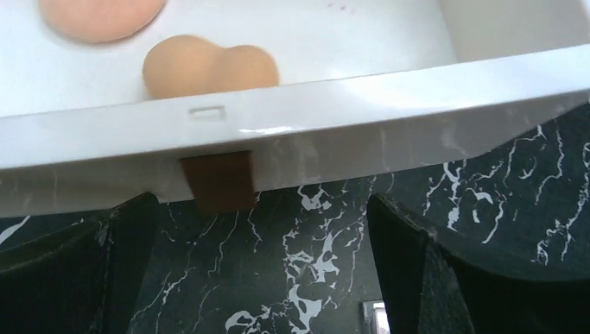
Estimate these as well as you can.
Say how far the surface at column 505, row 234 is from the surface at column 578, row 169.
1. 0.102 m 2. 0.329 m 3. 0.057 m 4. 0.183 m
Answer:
1
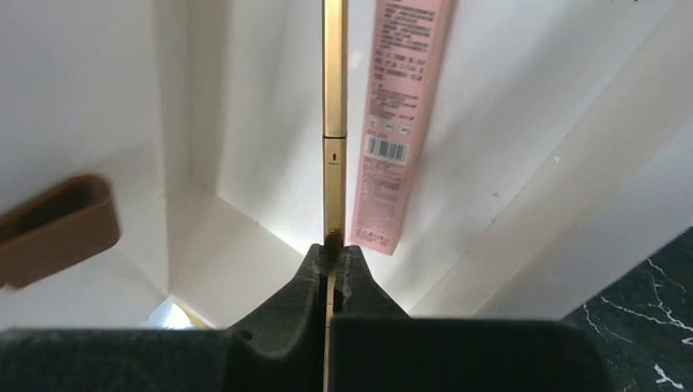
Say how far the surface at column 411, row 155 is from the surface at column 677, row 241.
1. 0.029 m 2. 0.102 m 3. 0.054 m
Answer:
2
